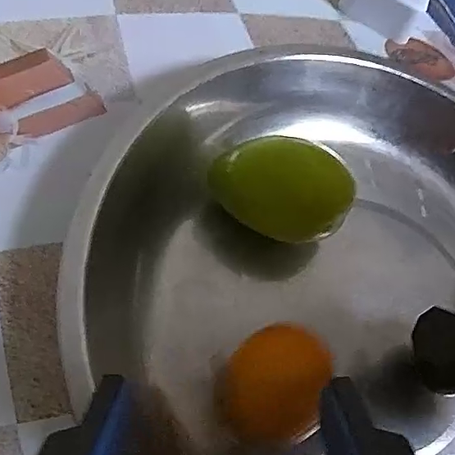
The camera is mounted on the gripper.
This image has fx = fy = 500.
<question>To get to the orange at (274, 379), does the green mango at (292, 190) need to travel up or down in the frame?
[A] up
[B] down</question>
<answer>[B] down</answer>
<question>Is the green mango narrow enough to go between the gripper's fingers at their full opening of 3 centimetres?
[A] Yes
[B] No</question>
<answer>[B] No</answer>
